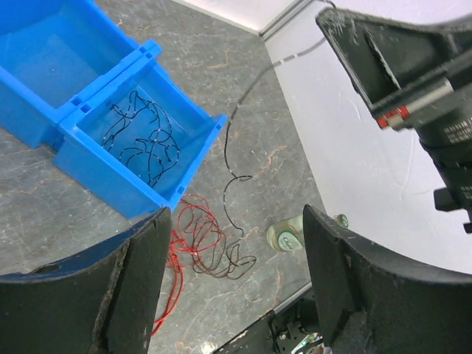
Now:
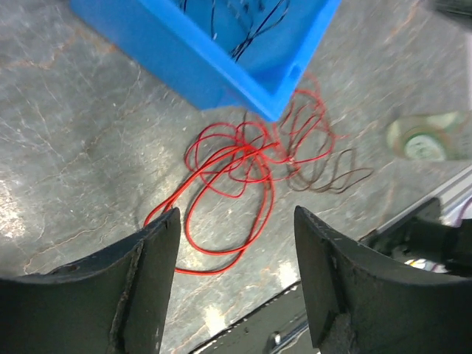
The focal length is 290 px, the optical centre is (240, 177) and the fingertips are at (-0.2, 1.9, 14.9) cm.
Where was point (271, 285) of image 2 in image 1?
out of view
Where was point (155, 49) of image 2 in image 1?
[103, 181]
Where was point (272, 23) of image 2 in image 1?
[172, 165]
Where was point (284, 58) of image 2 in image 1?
[176, 182]
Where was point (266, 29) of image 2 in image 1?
[168, 169]
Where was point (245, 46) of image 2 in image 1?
[157, 178]
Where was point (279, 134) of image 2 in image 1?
[184, 234]
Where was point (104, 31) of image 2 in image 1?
[70, 173]
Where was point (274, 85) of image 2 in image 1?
[170, 196]
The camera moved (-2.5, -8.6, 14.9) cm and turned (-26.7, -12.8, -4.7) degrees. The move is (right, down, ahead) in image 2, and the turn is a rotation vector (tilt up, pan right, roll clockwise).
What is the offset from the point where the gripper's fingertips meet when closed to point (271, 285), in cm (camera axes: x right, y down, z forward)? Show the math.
Match in image 1: out of view, so can't triangulate
Depth ≈ 34.1 cm
Right of the camera = (x - centre x) × depth / focal length = (271 - 240) × 34.1 / 290 = 3.6 cm
Down from the camera = (y - centre y) × depth / focal length = (285 - 177) × 34.1 / 290 = 12.7 cm
From the fingertips = (right, down, depth) - fingertips = (3.6, 12.7, 34.1) - (-0.2, 1.9, 14.9) = (3.8, 10.8, 19.2) cm
Between the fingers? no
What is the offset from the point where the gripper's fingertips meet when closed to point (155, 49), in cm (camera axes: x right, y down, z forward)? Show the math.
Match in image 1: (103, 181)
Lens distortion: small, but there's too little parallax to triangulate reliably
Depth ≈ 20.0 cm
Right of the camera = (x - centre x) × depth / focal length = (155 - 240) × 20.0 / 290 = -5.9 cm
Down from the camera = (y - centre y) × depth / focal length = (49 - 177) × 20.0 / 290 = -8.8 cm
From the fingertips = (right, down, depth) - fingertips = (-5.9, -8.8, 20.0) - (-0.2, 1.9, 14.9) = (-5.7, -10.7, 5.1) cm
Between the fingers? no
